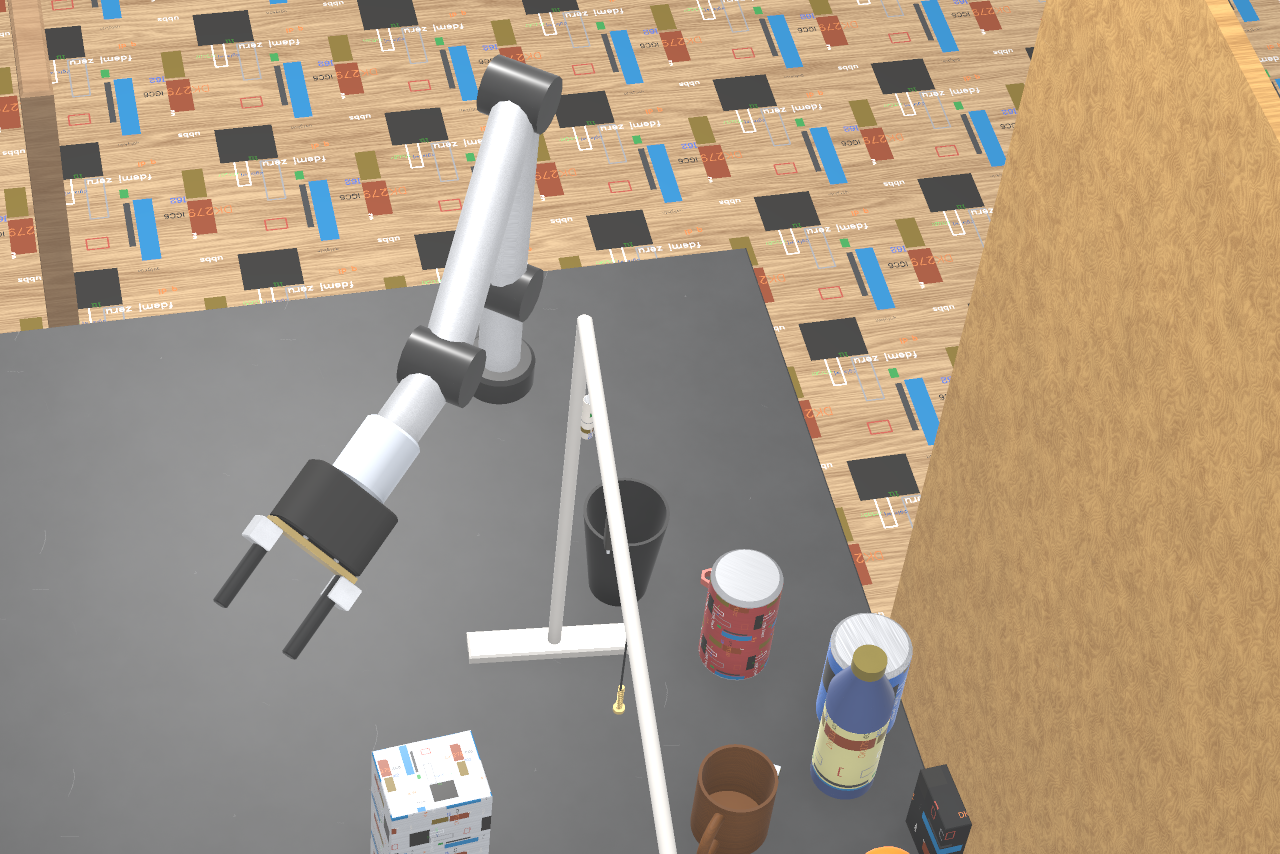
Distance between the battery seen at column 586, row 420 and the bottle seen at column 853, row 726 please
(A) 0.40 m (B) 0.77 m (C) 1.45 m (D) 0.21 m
A
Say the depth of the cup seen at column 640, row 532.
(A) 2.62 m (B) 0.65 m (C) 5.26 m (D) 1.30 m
A
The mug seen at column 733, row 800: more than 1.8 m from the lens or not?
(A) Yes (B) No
A
